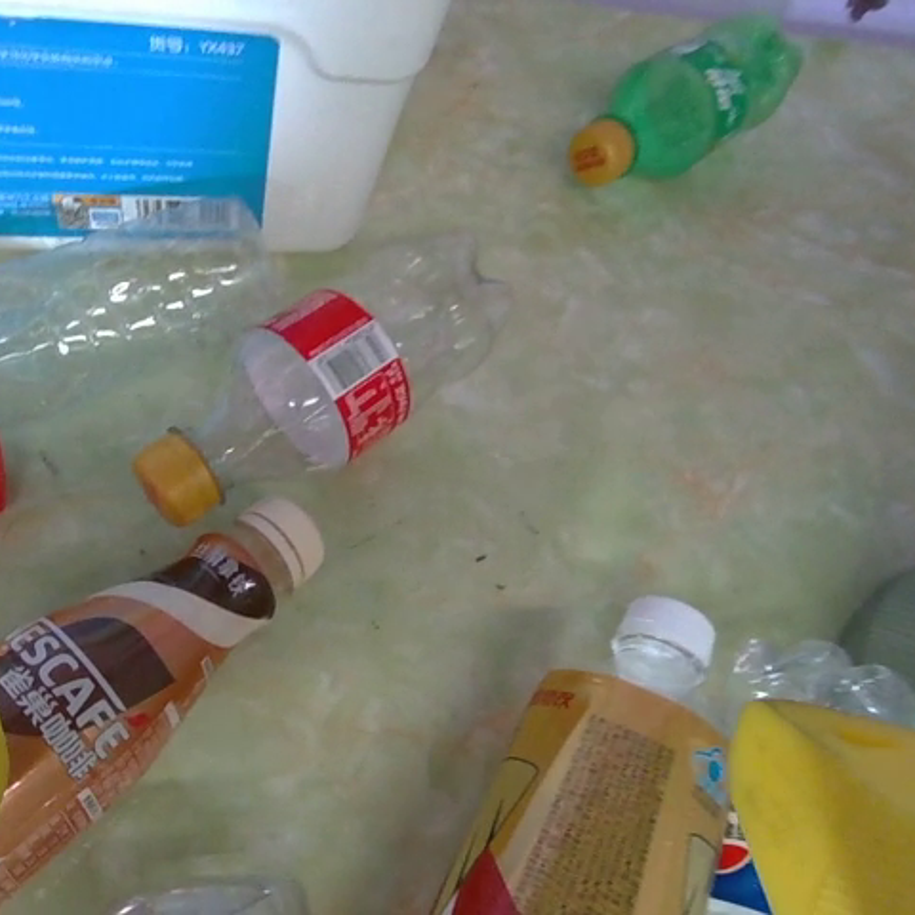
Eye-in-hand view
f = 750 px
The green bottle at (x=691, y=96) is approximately 0.056 meters in width.
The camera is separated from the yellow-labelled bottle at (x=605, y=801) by 0.202 meters.
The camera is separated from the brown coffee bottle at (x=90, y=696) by 0.198 meters.
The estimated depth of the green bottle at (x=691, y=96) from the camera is 0.372 meters.
